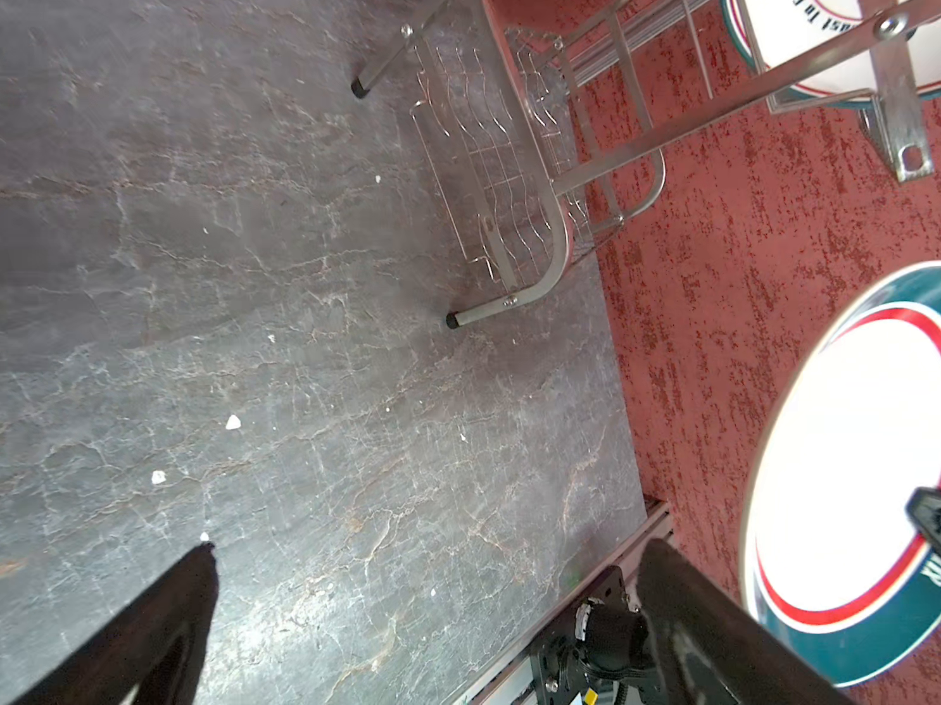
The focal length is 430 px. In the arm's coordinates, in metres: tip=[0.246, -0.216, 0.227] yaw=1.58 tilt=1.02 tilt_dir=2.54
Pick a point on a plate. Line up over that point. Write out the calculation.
Plate: at (899, 413)
Spot straight below the gripper: (171, 505)
Error right in the image ≈ 0.266 m
Error up in the image ≈ 0.043 m
Image right, in the arm's axes = (cos(yaw), sin(yaw)) = (cos(1.58), sin(1.58)) = (-0.009, 1.000)
Image up, in the arm's axes = (-sin(yaw), cos(yaw)) = (-1.000, -0.009)
Move = error right × image right + error up × image up = 0.266 × (-0.009, 1.000) + 0.043 × (-1.000, -0.009) = (-0.045, 0.266) m
Goal = tip + move = (0.246, -0.216) + (-0.045, 0.266) = (0.201, 0.050) m
Length of the move = √((-0.045)² + 0.266²) = 0.270 m
Lined up already (within 0.02 m)? 0.270 ≥ 0.02, so no
